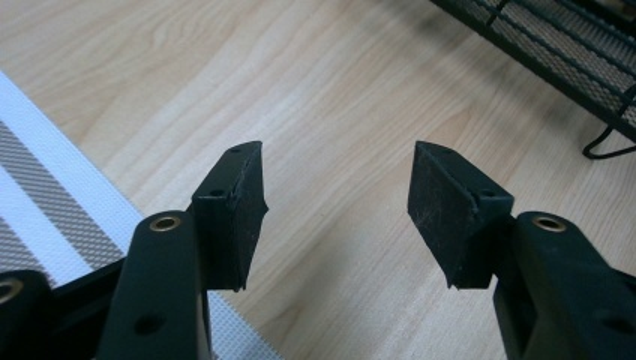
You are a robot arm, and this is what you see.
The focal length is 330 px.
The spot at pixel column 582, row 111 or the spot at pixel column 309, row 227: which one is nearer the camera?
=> the spot at pixel column 309, row 227
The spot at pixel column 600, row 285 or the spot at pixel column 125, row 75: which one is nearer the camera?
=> the spot at pixel column 600, row 285
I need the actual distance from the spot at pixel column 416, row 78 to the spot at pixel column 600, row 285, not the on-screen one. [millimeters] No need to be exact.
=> 157 mm
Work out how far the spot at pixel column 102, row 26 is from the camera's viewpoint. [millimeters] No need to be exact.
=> 180 mm
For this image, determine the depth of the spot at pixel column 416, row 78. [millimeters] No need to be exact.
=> 192 mm
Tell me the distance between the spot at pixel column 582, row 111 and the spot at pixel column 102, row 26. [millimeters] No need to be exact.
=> 286 mm
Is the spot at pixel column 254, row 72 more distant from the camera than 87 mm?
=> yep
